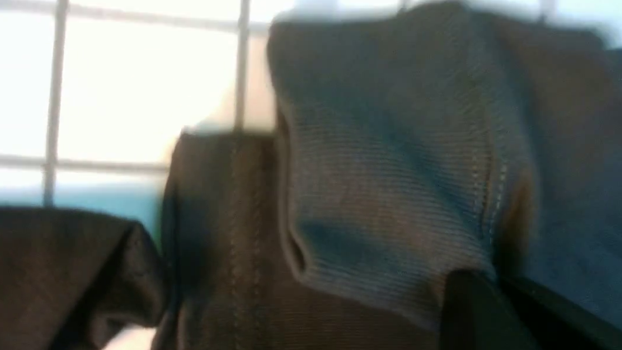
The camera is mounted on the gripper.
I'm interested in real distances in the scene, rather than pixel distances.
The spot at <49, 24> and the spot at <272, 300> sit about 83 mm from each other.
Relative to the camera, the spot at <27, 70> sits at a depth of 122 mm.
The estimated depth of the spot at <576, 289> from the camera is 132 mm.
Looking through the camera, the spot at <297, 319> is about 125 mm away.
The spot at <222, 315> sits 122 mm from the camera.
